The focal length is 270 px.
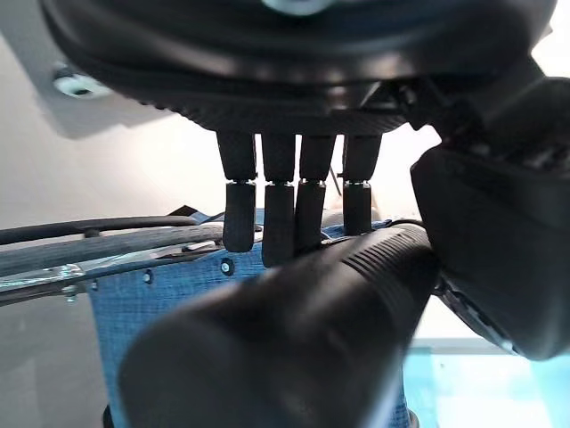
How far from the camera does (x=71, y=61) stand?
52 mm

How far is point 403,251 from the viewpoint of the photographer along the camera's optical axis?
0.079 meters

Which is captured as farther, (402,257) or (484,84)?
(402,257)

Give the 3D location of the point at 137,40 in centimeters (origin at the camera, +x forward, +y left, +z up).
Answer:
(4.5, 2.7, 3.0)

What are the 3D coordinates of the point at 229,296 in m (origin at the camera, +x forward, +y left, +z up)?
(0.053, 0.013, -0.014)

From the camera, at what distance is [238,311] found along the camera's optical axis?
0.156ft

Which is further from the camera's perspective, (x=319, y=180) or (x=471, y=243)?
(x=319, y=180)

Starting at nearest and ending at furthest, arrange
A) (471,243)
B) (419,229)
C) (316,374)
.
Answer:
1. (316,374)
2. (471,243)
3. (419,229)

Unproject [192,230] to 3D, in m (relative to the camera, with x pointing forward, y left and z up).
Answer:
(0.190, 0.074, -0.004)

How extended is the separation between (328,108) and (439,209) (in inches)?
1.44

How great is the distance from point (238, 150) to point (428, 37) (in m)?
0.086

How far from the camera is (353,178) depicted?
133 millimetres

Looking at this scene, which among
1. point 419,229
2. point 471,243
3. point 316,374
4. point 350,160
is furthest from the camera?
point 350,160

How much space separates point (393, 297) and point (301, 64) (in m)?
0.053

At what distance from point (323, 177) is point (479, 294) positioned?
0.268 ft

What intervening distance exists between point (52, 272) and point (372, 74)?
0.196m

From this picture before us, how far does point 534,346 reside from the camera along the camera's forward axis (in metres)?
0.061

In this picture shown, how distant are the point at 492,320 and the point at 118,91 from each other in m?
0.102

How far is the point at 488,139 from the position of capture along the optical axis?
0.176ft

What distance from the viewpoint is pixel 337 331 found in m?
0.049

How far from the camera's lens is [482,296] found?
0.222 feet

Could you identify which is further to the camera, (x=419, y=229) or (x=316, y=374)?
(x=419, y=229)

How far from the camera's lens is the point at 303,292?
5.4 centimetres
